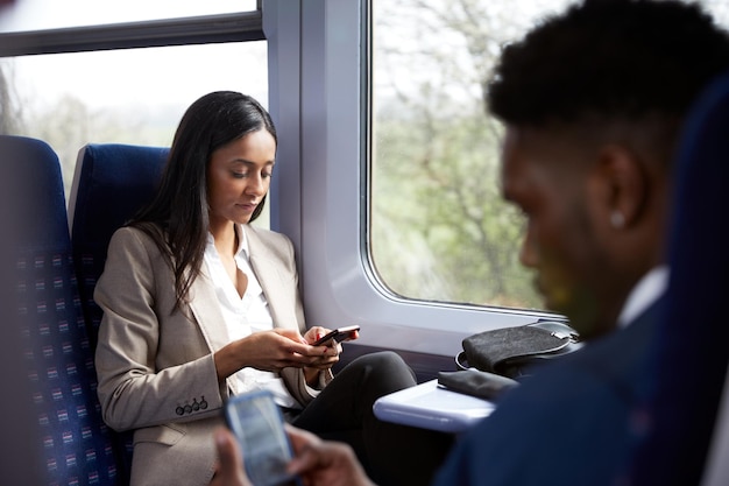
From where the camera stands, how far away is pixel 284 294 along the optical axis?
2717 mm

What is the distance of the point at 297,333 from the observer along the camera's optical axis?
2.39 m

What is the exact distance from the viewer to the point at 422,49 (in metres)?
2.65

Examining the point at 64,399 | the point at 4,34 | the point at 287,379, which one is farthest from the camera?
the point at 4,34

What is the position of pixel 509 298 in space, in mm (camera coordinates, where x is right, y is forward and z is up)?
(397, 2625, -153)

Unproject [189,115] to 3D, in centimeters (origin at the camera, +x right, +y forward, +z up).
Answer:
(-46, 254, 34)

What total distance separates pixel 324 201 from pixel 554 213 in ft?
6.58

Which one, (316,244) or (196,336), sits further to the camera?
(316,244)

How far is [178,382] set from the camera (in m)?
2.29

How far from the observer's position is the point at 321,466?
3.75 ft

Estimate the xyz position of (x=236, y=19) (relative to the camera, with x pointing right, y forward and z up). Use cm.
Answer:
(-37, 278, 65)

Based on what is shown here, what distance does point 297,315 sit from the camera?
2.82m

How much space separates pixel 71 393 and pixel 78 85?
4.03ft

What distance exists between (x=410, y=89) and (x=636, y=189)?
76.2 inches

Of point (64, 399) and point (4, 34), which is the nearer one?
point (64, 399)

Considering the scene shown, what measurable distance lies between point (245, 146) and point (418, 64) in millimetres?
538

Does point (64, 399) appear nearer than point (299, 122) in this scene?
Yes

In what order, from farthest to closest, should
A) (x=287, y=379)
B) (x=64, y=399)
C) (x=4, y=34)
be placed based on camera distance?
(x=4, y=34)
(x=287, y=379)
(x=64, y=399)

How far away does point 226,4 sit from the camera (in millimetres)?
2773

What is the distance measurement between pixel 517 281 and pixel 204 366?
2.87 feet

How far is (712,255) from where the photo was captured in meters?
0.75

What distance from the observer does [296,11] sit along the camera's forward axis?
9.14 feet

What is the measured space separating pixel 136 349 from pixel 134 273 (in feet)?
0.60
